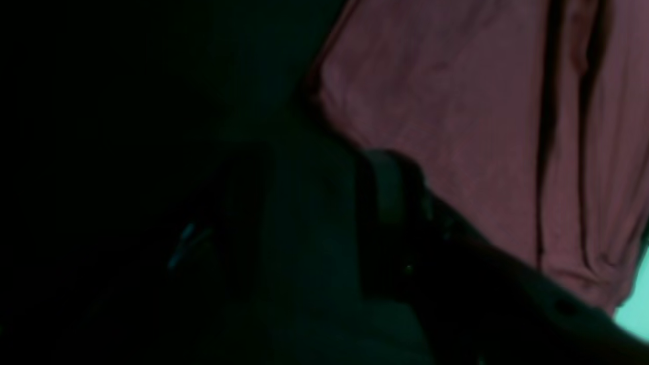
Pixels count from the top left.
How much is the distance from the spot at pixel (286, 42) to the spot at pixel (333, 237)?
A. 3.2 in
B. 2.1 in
A.
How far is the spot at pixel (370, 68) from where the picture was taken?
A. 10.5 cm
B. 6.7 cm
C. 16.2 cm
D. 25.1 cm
C.
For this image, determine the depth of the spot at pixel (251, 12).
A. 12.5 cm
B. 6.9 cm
A.
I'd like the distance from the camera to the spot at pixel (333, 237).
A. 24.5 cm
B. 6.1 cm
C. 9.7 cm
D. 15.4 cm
D.
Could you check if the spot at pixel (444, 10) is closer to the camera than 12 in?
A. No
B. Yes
B.
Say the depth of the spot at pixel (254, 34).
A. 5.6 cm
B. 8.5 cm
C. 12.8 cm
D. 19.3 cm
C.
